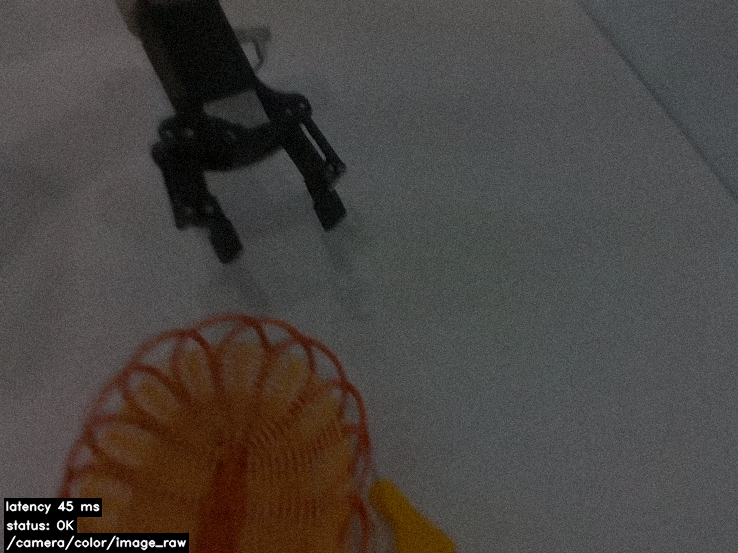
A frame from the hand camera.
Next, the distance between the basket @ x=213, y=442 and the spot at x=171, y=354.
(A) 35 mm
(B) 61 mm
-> B
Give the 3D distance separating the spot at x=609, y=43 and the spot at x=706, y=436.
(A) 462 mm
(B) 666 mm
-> A
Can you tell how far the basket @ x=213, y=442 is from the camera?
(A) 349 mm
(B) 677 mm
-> A
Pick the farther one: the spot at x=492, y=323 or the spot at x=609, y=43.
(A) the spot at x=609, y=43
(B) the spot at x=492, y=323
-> A
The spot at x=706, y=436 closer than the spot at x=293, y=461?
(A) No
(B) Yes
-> A
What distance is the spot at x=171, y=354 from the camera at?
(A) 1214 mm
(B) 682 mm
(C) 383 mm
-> C
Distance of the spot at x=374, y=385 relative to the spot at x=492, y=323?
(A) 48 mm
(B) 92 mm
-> B
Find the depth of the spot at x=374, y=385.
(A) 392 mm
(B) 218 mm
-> A
